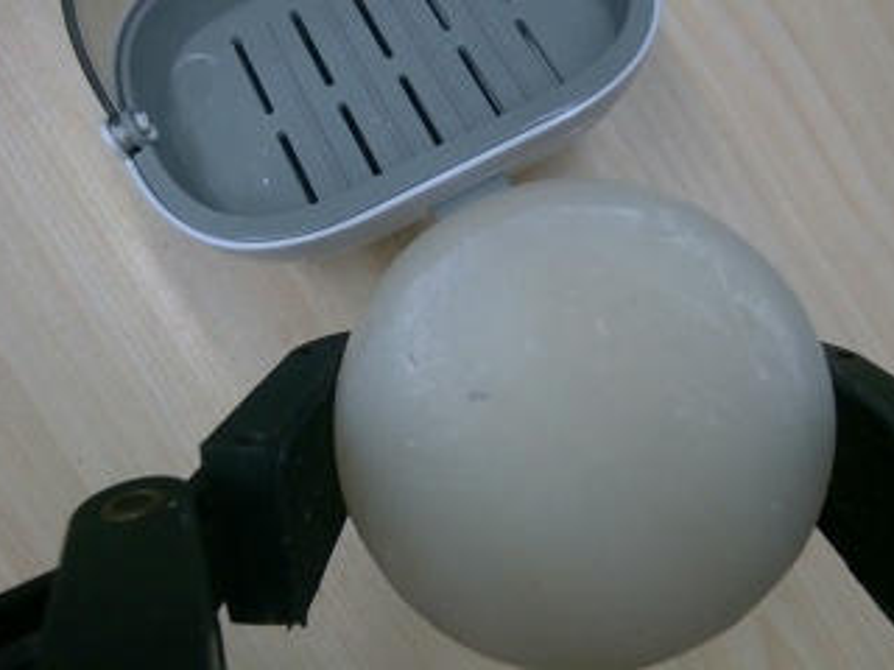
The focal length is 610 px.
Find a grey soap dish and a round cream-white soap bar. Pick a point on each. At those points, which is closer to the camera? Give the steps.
Grey soap dish: pixel (314, 115), depth ≈ 15.5 cm
Round cream-white soap bar: pixel (585, 406), depth ≈ 7.1 cm
Compare the depths: 7.1 < 15.5
Answer: round cream-white soap bar
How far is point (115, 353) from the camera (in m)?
0.175
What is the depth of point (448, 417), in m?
0.072
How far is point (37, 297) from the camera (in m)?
0.174
